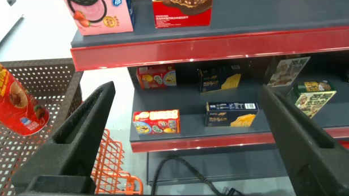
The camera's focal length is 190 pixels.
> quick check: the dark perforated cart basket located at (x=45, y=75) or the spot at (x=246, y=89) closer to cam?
The dark perforated cart basket located at (x=45, y=75)
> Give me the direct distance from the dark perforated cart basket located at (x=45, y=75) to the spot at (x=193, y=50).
299 mm
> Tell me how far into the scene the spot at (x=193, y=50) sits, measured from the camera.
306 mm
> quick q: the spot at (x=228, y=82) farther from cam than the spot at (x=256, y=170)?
No
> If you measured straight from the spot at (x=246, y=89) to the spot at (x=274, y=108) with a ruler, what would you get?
648 mm
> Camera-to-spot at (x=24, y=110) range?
304 mm
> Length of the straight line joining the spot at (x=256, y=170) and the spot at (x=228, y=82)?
485 mm
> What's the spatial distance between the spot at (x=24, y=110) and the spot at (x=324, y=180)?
383 mm
